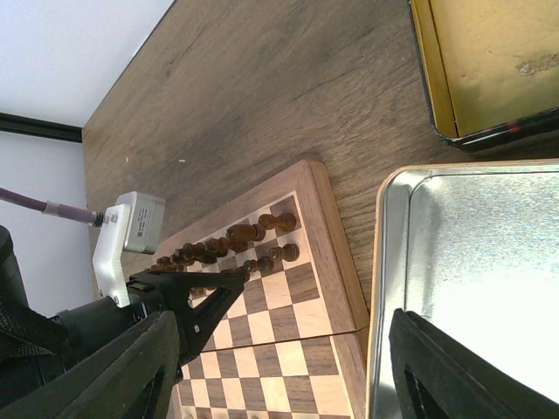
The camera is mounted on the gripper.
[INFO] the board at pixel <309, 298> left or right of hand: right
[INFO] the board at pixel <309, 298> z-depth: 0.280 m
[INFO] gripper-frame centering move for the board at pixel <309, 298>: right: 0.023 m, then down: 0.114 m
